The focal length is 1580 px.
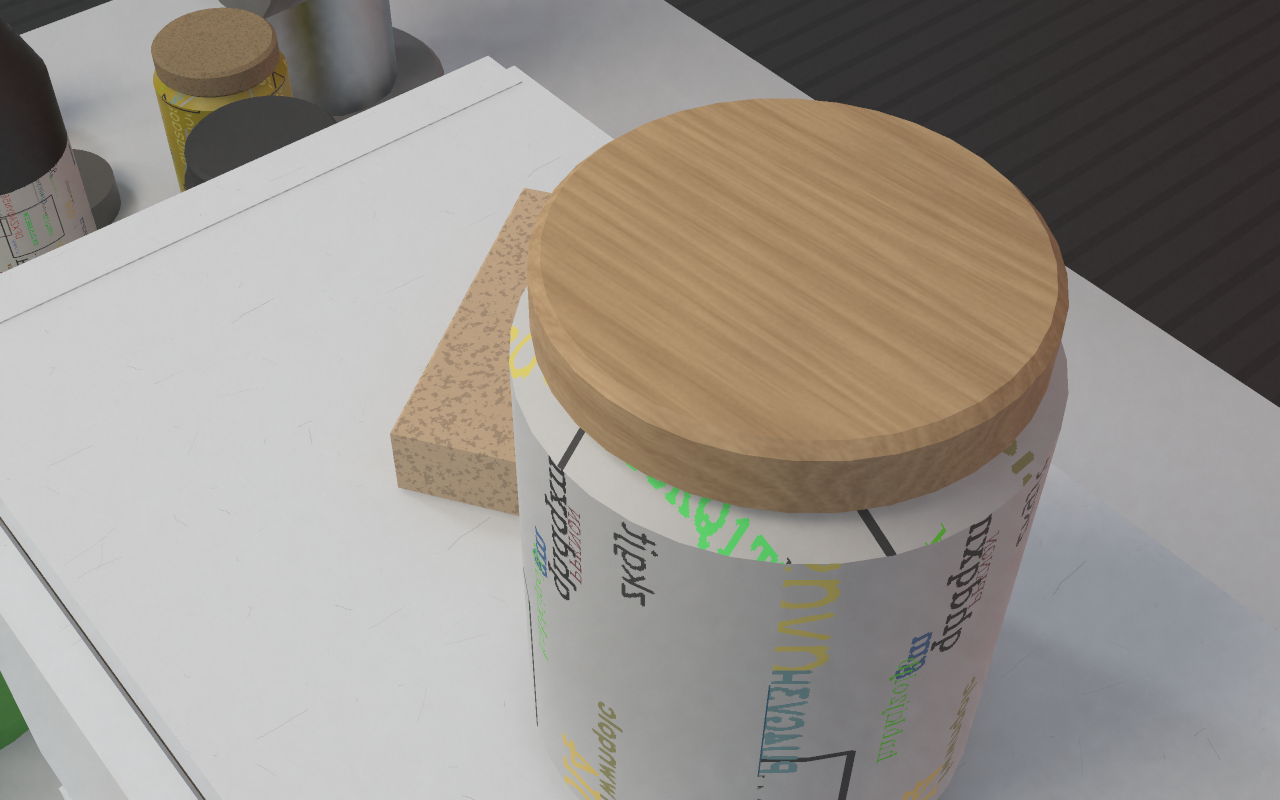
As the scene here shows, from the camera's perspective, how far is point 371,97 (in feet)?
3.152

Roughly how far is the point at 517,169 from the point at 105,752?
0.195m

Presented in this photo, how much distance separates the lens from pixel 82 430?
37.6cm

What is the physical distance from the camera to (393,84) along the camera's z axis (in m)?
0.979

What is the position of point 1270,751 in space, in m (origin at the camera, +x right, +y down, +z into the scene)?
(0.128, 0.071, 0.320)

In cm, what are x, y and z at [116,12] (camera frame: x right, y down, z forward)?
(-36.3, -26.9, 109.6)

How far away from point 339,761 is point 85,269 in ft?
0.556

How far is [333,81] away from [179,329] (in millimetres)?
569

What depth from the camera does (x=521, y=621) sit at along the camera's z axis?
340 mm

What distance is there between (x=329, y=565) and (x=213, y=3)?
850mm

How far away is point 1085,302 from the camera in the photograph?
0.901 m

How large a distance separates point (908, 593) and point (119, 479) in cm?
20.8

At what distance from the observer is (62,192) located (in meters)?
0.747

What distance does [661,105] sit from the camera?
1028 mm

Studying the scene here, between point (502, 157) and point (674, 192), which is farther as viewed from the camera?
point (502, 157)

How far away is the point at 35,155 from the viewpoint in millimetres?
722

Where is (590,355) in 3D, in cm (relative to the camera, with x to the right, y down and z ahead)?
(-0.7, -0.6, 22.5)

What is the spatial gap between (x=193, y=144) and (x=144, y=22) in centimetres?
36.1

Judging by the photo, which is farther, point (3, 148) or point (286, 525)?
point (3, 148)

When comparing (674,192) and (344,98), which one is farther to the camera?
(344,98)

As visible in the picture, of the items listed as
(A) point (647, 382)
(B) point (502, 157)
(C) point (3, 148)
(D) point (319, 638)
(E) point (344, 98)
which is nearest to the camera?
(A) point (647, 382)

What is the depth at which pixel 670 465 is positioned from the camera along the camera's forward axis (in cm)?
22.2

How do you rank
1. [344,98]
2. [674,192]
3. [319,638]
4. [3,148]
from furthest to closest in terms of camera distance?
[344,98] > [3,148] > [319,638] > [674,192]
